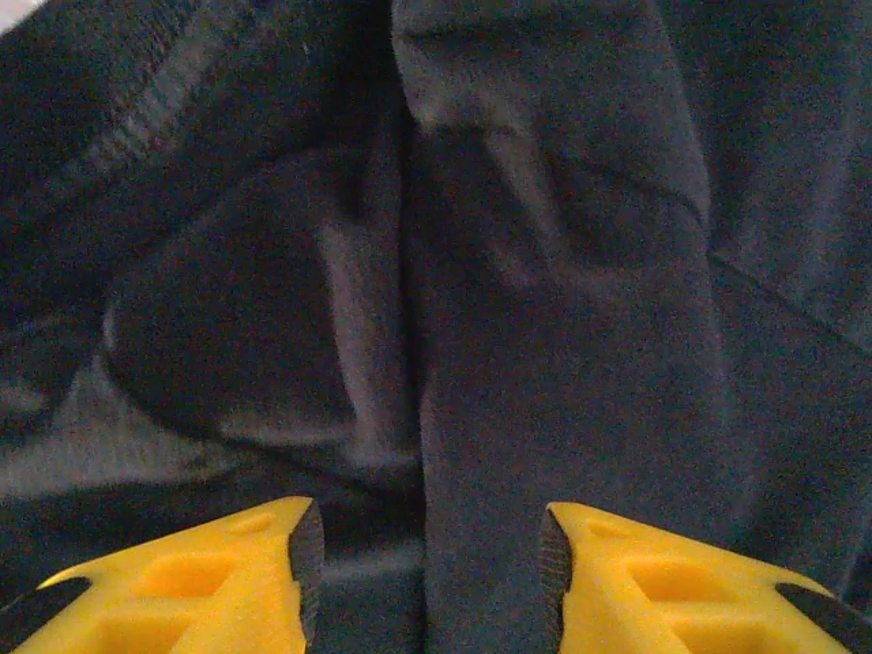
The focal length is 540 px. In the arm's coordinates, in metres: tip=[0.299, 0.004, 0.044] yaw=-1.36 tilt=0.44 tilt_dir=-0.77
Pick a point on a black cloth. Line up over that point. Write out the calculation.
Black cloth: at (458, 265)
Going straight down, the gripper lands at: (397, 477)
Offset right in the image ≈ 0.013 m
Offset up in the image ≈ 0.044 m
Image right, in the arm's axes = (cos(yaw), sin(yaw)) = (cos(-1.36), sin(-1.36)) = (0.209, -0.978)
Image up, in the arm's axes = (-sin(yaw), cos(yaw)) = (0.978, 0.209)
Move = offset right × image right + offset up × image up = 0.013 × (0.209, -0.978) + 0.044 × (0.978, 0.209) = (0.046, -0.004) m
New position = tip + move = (0.299, 0.004) + (0.046, -0.004) = (0.345, 0.000) m
Distance to move = √(0.046² + (-0.004)²) = 0.046 m
Lined up to begin with (within 0.02 m)? 0.046 ≥ 0.02, so no
